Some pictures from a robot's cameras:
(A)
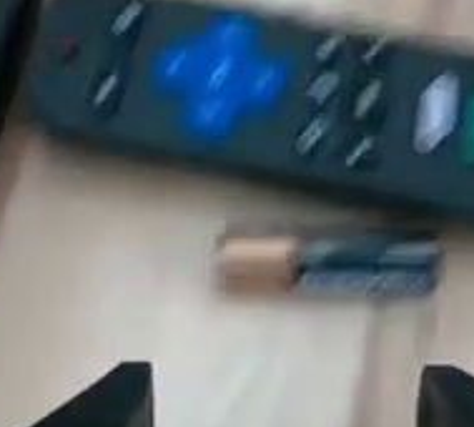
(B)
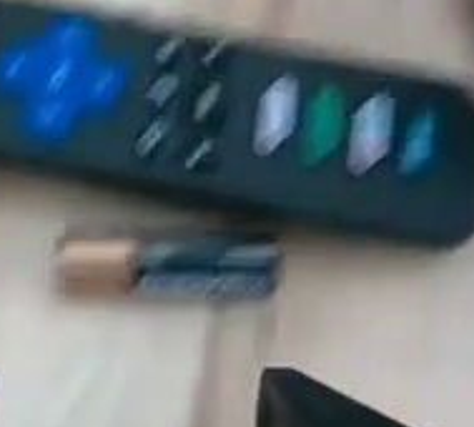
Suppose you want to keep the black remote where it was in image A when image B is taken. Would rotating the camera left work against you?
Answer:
No.
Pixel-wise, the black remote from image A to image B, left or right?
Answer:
Left.
